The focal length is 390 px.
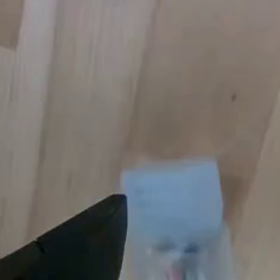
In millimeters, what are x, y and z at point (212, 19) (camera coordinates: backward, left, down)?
(-124, -24, -39)

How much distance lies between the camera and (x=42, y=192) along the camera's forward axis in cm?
14.8

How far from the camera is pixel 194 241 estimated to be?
127 millimetres

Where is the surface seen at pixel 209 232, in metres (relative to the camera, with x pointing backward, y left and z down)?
(-0.127, -0.023, 0.031)

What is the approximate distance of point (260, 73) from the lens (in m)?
0.124

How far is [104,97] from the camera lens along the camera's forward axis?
0.448ft

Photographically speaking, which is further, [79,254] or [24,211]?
[24,211]

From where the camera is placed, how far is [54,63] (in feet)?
0.453

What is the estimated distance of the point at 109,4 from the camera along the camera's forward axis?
0.130m

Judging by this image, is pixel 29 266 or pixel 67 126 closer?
pixel 29 266

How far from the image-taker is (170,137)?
134 mm

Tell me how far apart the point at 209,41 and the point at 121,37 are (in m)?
0.030

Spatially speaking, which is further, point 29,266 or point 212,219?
point 212,219

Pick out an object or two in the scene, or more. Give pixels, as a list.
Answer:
- small clear medicine bottle (175,249)

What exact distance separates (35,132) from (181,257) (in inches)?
2.71

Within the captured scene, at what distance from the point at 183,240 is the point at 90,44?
0.073 metres

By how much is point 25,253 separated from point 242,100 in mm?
84

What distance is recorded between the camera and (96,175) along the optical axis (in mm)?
143
